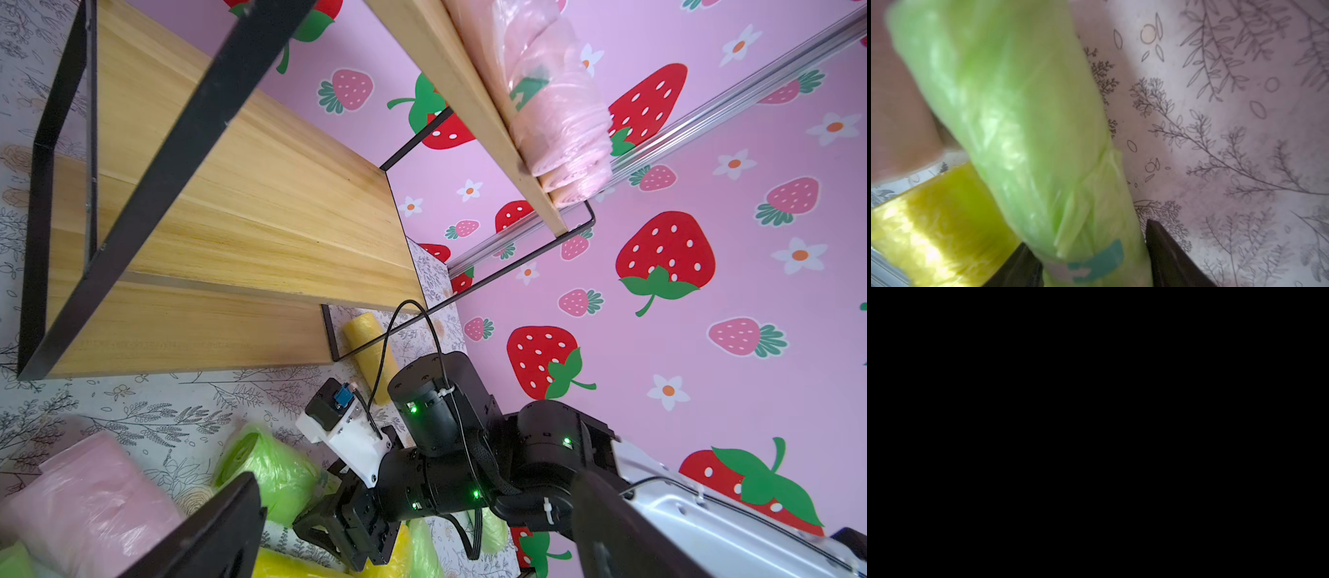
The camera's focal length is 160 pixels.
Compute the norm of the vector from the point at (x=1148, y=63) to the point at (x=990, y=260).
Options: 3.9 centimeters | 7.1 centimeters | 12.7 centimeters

12.7 centimeters

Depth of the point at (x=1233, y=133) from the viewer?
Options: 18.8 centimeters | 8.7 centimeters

8.7 centimeters

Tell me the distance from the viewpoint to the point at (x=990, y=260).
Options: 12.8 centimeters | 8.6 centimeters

8.6 centimeters

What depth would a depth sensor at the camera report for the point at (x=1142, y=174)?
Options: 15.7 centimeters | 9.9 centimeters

9.9 centimeters

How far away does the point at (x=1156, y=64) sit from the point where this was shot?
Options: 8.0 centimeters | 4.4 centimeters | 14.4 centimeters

8.0 centimeters

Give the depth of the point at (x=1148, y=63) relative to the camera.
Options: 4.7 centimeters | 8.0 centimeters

8.0 centimeters

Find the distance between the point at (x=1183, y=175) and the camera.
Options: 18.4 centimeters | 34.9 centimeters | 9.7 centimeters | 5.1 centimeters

9.7 centimeters

